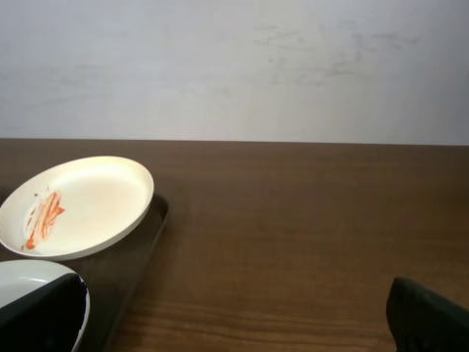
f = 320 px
Determine the axial distance between the fingertips and the white plate at x=77, y=206.
Answer:
285 millimeters ahead.
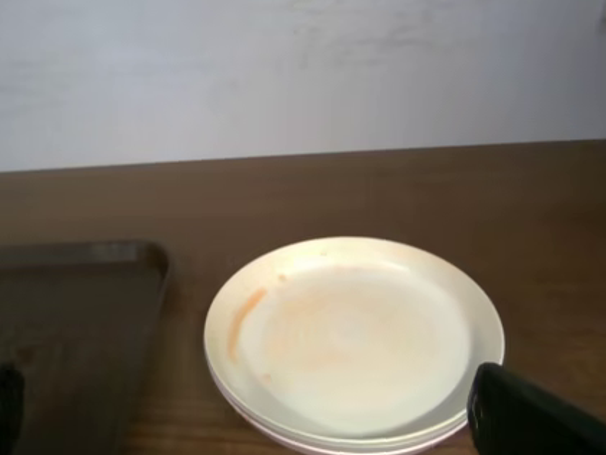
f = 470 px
Determine the axial distance between the fingertips and the white plate at x=354, y=330.
Answer:
191 millimeters ahead.
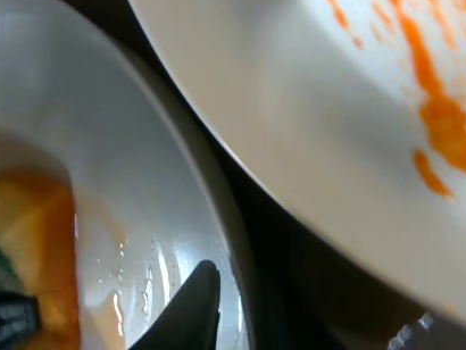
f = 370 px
Determine the axial distance between the fingertips and the sponge at x=3, y=228.
Answer:
26 millimeters ahead.
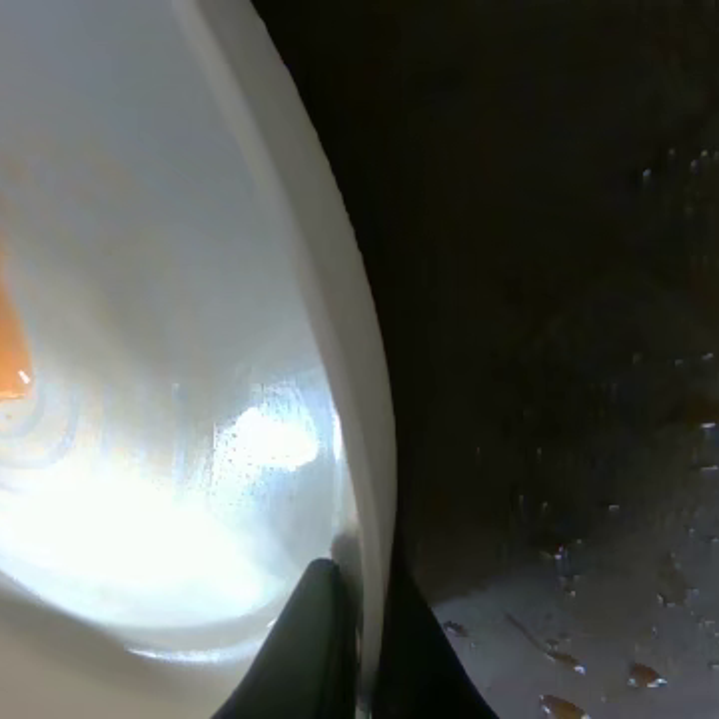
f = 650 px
Determine the axial distance between the fingertips and the white plate at x=90, y=126.
Answer:
17 millimeters ahead.
